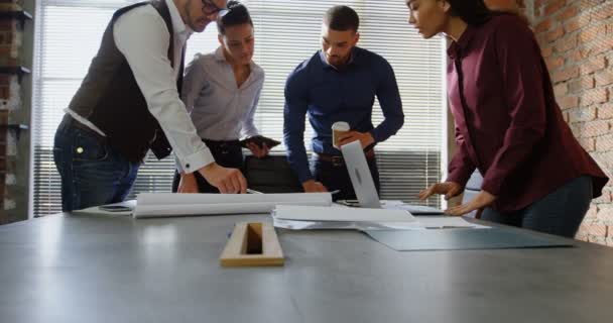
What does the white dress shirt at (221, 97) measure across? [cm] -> Maybe 40.9 cm.
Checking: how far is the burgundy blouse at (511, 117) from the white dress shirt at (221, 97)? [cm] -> Around 144.2 cm, point to point.
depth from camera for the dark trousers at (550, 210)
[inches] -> It's about 84.8 in away.
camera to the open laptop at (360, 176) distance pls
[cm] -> The open laptop at (360, 176) sits about 232.0 cm away.
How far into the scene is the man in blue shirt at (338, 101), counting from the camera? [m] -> The depth is 3.272 m.
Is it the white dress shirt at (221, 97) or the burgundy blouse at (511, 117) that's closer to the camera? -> The burgundy blouse is closest.
